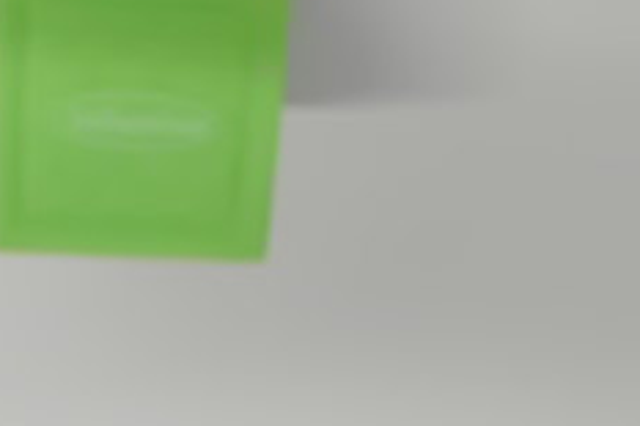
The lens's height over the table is 35.2 centimeters.
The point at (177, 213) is 10.5 centimeters above the table.
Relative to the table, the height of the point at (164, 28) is 10.5 centimeters.
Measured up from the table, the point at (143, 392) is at 0.0 centimeters.
